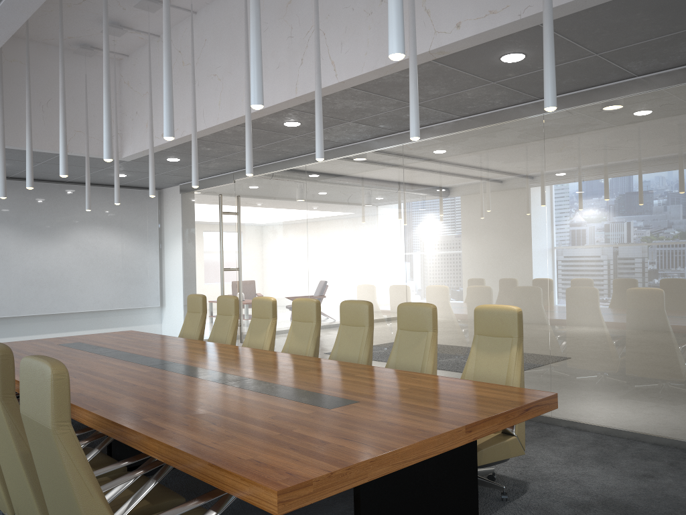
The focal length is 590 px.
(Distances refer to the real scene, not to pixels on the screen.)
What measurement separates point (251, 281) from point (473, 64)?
20.5ft

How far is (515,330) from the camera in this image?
4.81 metres

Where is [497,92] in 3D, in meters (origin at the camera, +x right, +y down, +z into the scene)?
(1.59, -1.70, 6.12)

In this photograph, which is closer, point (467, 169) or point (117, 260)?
point (467, 169)

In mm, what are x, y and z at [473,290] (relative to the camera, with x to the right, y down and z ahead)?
(1564, 388, 7092)

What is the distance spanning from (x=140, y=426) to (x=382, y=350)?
5161 millimetres

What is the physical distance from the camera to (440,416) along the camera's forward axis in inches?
133

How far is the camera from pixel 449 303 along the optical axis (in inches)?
290

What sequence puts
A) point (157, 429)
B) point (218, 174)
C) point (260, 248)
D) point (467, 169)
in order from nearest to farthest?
point (157, 429) < point (467, 169) < point (260, 248) < point (218, 174)

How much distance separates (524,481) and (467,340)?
2.53 metres

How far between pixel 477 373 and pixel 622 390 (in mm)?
1894

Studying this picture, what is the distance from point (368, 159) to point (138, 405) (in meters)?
5.34

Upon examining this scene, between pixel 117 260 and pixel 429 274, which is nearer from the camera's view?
pixel 429 274

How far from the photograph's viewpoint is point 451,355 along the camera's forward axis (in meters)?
7.34

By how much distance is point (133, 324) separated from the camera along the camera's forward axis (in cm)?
1250

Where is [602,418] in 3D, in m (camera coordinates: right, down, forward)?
(2.62, 1.63, 6.00)

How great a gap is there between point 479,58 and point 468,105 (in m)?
1.55

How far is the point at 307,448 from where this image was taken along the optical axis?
9.31 feet

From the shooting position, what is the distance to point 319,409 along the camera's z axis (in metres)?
3.61

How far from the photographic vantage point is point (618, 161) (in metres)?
5.86

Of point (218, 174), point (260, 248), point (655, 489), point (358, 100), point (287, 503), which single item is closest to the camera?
point (287, 503)

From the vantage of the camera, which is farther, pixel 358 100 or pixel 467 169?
pixel 467 169

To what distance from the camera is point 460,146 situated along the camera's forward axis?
23.7 feet
